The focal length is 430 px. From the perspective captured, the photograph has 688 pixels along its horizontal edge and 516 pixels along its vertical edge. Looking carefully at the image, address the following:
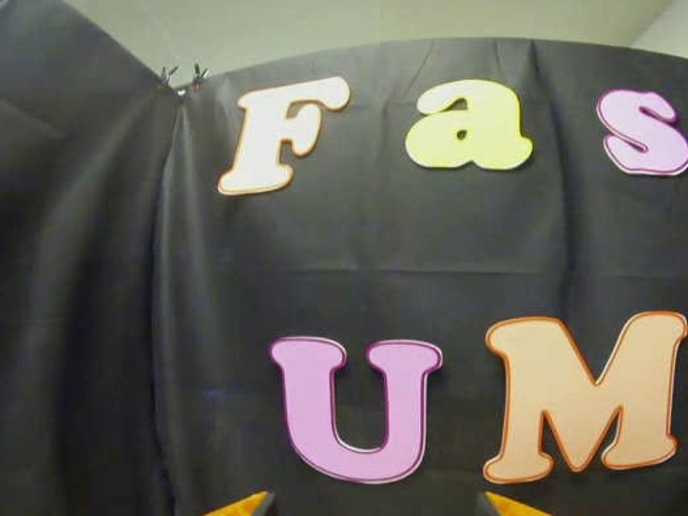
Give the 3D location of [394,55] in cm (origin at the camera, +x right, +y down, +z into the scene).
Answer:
(10.6, -54.7, 87.6)

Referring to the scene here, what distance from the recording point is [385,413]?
2.088 ft

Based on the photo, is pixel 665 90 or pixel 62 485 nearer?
pixel 62 485

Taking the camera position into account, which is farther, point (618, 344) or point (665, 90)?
point (665, 90)

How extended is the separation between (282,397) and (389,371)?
202mm

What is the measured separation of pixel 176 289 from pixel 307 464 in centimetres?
47.5

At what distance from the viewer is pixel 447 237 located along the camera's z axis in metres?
0.701

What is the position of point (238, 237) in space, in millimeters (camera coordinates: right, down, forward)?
(-212, -51, 821)

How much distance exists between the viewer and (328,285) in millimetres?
733

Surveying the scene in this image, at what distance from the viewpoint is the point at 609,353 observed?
557 mm

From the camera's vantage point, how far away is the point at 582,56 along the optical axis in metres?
0.750

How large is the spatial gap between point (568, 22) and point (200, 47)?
138.5 centimetres

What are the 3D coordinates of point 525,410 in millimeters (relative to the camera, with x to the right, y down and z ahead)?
(279, 262, 558)

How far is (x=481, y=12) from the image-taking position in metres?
1.261

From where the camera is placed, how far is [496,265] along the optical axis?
2.168ft

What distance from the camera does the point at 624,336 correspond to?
1.788 feet

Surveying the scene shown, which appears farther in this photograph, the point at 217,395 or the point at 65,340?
the point at 217,395

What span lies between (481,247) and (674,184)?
42.8 centimetres

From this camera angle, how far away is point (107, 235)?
0.725 metres

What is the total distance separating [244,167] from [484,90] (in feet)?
1.761

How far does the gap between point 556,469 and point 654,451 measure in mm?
177
